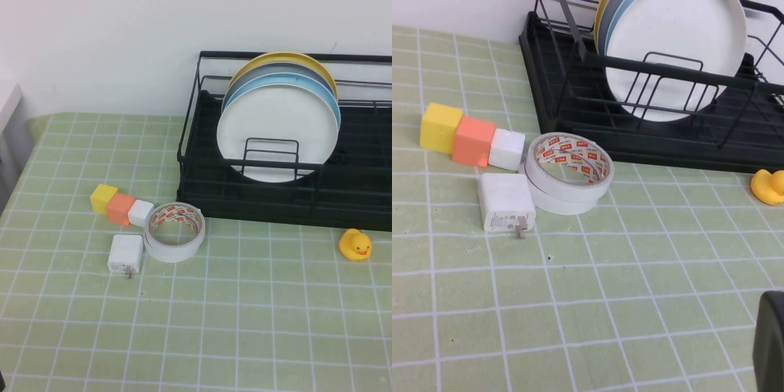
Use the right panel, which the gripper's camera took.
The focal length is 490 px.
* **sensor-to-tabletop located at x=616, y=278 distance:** 462 millimeters
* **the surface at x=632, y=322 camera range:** 430 millimeters
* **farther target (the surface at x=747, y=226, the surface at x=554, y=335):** The surface at x=747, y=226
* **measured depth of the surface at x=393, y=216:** 446 millimeters
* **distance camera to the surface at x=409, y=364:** 352 millimeters
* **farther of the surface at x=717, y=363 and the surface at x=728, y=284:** The surface at x=728, y=284
